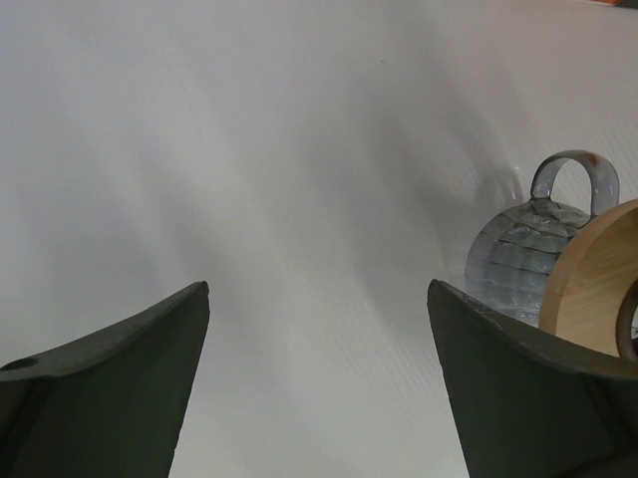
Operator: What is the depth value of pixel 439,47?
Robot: 0.291 metres.
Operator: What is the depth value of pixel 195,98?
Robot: 0.288 metres.
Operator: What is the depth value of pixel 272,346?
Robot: 0.292 metres.
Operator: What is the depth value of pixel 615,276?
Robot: 0.183 metres.
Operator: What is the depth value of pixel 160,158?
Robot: 0.289 metres.
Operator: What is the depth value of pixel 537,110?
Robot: 0.293 metres.
